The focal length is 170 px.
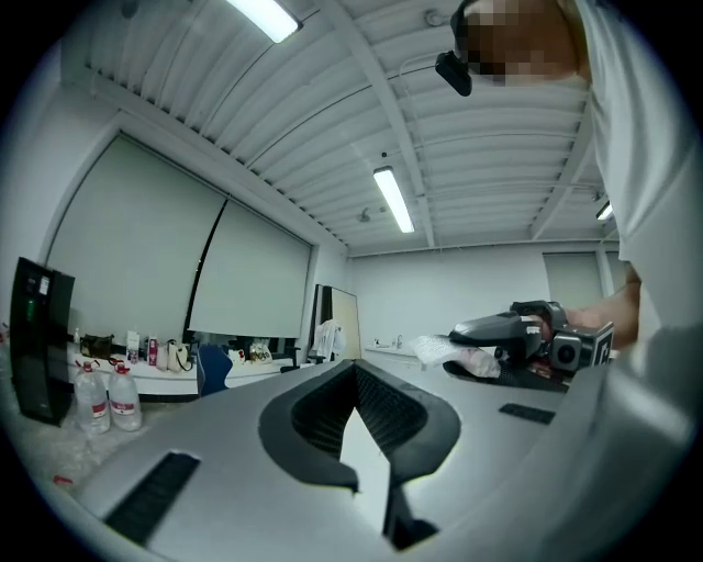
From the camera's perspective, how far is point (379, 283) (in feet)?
12.085

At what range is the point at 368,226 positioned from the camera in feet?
10.371

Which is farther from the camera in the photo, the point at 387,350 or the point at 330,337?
the point at 387,350

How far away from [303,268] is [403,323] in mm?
2280

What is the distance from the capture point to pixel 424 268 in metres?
3.289

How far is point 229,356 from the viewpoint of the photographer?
186.0 cm

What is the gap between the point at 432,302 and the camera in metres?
3.040

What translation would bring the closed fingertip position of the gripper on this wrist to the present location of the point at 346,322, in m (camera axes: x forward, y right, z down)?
(3.210, -0.119, 0.818)

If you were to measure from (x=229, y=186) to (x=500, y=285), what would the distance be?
470.2cm

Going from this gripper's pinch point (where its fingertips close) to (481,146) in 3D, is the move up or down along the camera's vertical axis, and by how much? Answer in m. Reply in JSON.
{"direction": "up", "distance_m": 1.498}

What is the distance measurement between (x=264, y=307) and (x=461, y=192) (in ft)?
11.199

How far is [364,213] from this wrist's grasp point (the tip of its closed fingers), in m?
2.352

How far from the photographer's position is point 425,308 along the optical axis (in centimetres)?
307.0

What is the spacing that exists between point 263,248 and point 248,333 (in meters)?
1.336

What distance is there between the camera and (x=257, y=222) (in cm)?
239.2

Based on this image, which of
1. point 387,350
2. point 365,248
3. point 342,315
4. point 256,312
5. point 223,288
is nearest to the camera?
point 223,288

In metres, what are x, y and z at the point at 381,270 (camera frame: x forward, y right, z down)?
(3.744, 0.679, -0.208)

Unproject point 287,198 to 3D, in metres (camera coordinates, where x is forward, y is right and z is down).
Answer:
(2.505, -1.080, -1.365)

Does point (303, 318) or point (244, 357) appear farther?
point (303, 318)

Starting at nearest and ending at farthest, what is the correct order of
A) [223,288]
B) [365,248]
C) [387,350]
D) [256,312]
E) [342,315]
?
[223,288], [256,312], [387,350], [342,315], [365,248]

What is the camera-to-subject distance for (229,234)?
2.003 metres

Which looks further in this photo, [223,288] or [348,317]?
[348,317]

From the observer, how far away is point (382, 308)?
3.494 m

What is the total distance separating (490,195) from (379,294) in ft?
9.002

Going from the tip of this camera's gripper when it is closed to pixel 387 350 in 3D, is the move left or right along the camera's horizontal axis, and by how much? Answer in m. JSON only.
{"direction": "right", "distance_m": 0.618}

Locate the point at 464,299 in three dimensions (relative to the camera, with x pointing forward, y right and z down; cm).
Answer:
(276.8, 210.8, 36.8)

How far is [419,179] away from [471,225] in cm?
174.2
